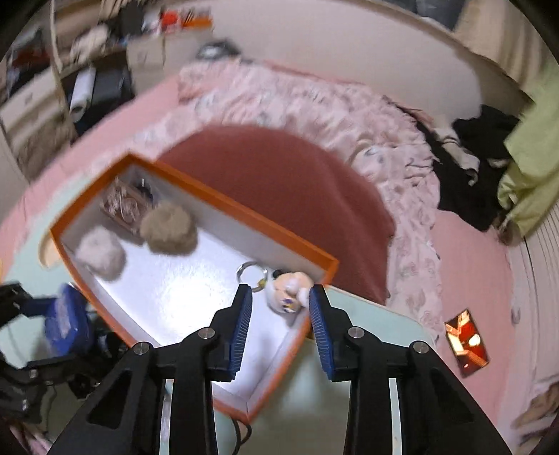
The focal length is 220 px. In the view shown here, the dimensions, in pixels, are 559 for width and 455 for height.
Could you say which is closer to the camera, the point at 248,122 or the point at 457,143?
the point at 248,122

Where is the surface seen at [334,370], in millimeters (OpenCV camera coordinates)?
(19, 48, 61)

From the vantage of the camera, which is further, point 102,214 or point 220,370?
point 102,214

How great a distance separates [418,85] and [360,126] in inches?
31.39

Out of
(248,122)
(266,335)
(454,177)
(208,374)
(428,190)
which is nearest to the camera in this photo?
(208,374)

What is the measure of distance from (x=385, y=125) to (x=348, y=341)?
82.7cm

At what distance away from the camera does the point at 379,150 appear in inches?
15.96

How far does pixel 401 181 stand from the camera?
1.677ft

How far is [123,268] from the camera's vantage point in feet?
0.579

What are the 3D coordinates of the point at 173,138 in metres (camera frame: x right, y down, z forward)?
(-0.268, -0.228, 0.479)

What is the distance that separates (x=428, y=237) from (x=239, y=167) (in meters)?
0.451

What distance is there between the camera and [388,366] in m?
0.060

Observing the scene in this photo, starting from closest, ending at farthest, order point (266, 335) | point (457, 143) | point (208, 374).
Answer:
point (208, 374) < point (266, 335) < point (457, 143)

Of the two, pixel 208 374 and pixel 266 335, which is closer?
pixel 208 374

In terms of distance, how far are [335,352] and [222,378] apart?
4.1cm

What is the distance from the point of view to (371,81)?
2.843 feet

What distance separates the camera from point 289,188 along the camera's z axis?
22.1cm

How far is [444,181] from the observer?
2.012ft

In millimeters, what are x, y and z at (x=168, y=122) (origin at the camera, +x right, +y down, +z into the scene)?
(-306, -294, 505)

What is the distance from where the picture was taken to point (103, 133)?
1.879 feet

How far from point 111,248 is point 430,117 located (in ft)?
4.238

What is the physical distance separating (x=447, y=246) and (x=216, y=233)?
57.3cm

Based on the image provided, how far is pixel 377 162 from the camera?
39.0 centimetres
